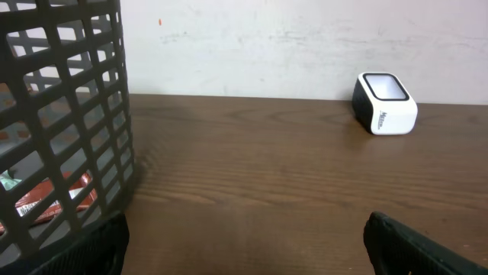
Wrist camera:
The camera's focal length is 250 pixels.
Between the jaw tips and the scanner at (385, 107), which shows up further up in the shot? In the shot, the scanner at (385, 107) appears further up.
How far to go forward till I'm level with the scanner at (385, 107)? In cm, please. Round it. Approximately 36cm.
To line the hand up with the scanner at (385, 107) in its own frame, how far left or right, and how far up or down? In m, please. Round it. It's 0.25m to the right and 0.07m down in the gripper's frame.
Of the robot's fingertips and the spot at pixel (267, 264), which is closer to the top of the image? The robot's fingertips are nearer the top of the image than the spot at pixel (267, 264).
